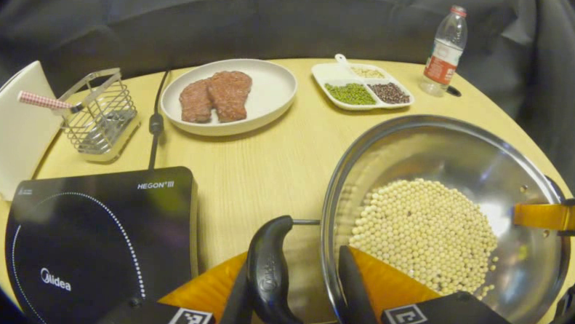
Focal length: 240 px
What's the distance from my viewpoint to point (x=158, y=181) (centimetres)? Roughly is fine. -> Depth: 18 centimetres.
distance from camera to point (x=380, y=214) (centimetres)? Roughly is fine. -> 20 centimetres or so.
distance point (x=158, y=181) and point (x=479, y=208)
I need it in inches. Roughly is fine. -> Roughly 13 inches in a straight line.
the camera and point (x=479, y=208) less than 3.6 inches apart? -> no
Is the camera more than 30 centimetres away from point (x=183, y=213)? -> no
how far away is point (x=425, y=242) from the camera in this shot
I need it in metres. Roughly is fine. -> Around 0.18 metres.
